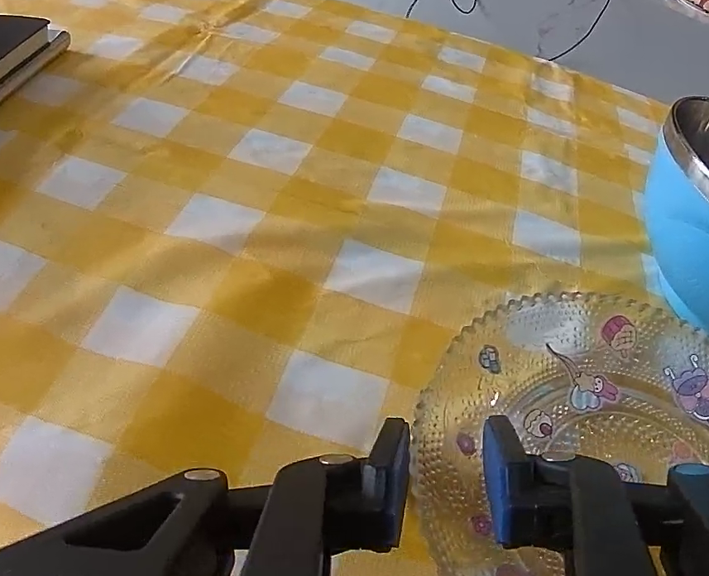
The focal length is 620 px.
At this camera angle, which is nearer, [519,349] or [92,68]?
[519,349]

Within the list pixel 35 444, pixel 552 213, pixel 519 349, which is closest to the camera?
pixel 35 444

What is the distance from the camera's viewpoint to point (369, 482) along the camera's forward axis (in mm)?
103

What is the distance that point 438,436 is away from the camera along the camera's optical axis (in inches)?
6.29

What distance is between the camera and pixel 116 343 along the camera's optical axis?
17.5cm

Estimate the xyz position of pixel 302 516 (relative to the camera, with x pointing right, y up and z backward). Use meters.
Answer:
(-0.008, -0.032, -0.084)

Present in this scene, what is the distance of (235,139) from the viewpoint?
10.29 inches

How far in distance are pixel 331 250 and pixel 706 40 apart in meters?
1.372

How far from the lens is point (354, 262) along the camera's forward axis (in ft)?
0.716

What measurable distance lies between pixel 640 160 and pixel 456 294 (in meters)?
0.182

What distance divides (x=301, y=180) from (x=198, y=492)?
17.4 cm

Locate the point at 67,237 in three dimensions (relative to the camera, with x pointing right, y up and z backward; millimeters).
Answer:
(-102, 18, -202)

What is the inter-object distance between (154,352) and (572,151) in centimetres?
24.0

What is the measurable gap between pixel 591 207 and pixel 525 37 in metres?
1.186

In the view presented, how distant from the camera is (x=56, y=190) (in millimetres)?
218

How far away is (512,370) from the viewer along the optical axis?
186 millimetres

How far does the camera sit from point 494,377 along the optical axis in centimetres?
18.2

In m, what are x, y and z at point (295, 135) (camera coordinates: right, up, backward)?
(-0.027, 0.068, -0.271)

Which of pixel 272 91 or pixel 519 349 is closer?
pixel 519 349

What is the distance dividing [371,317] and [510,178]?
11.9cm

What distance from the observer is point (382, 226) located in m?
0.235

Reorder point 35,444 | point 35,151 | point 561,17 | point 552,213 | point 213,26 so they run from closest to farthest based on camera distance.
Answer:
1. point 35,444
2. point 35,151
3. point 552,213
4. point 213,26
5. point 561,17

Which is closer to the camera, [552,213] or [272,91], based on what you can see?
[552,213]
